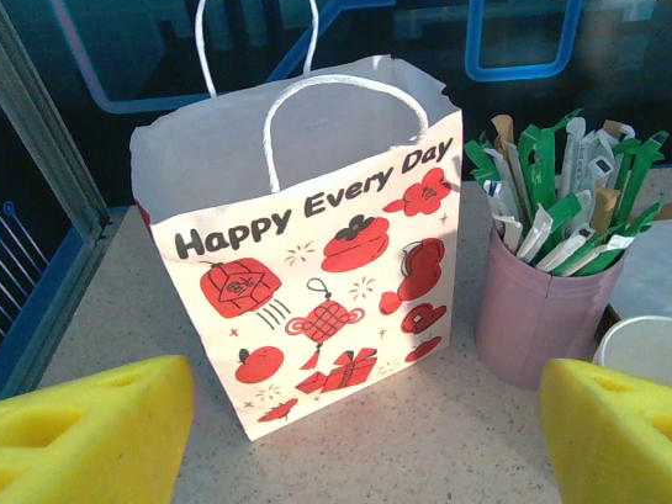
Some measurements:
Operator: Would a small leftward shift of the gripper, as seen by the wrist camera, take it toward or away from the white cup?
Robot: away from
Operator: After a vertical cut through the gripper's center, which piece, right or left, should I keep to hold on to the white cup?
Robot: right
